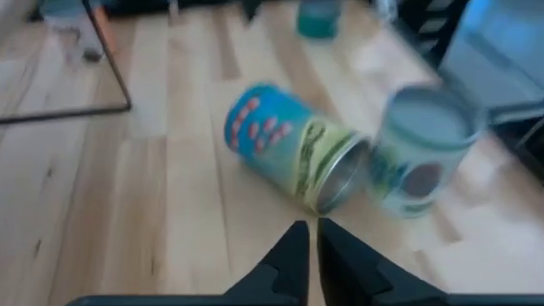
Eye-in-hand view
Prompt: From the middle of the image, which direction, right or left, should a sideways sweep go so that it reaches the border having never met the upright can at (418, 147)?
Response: Left

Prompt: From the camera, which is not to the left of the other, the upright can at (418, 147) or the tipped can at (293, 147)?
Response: The upright can

